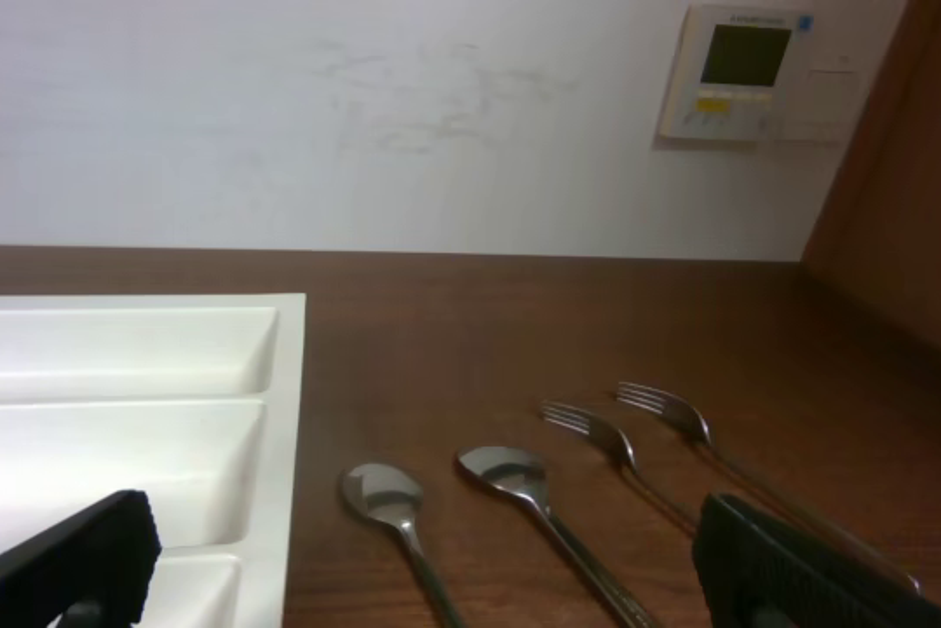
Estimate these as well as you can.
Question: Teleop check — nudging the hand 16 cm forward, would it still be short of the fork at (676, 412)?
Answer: Yes.

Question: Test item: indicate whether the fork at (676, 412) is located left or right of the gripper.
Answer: Right.

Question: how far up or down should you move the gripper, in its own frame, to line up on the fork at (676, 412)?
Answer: Down by 16.0 cm.

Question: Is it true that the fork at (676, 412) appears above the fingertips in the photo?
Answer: Yes.

